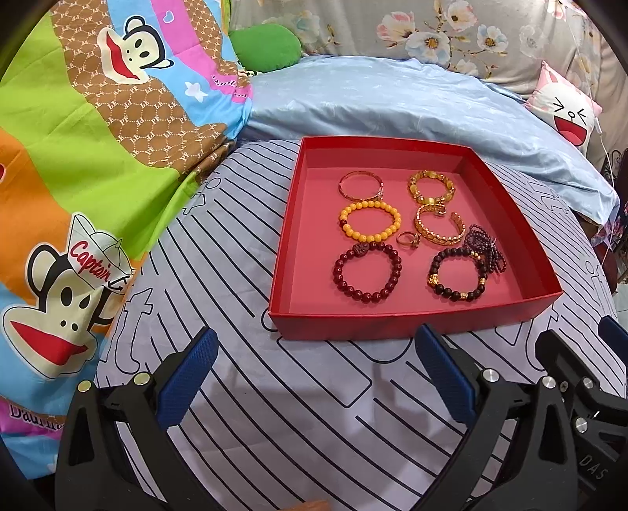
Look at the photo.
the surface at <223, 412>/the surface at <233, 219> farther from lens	The surface at <233, 219>
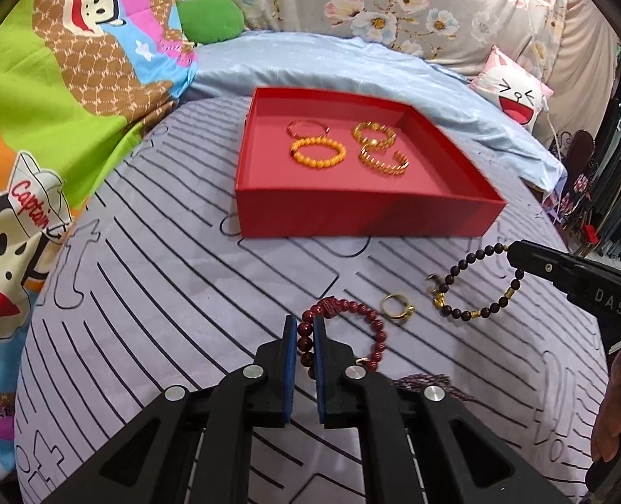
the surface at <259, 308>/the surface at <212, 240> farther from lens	The surface at <212, 240>
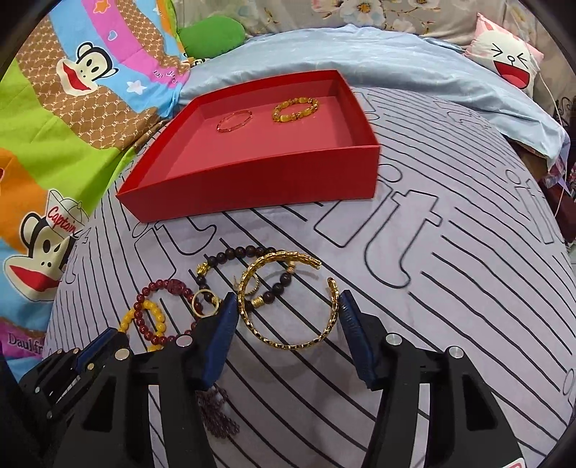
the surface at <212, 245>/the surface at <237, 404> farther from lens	The surface at <212, 245>
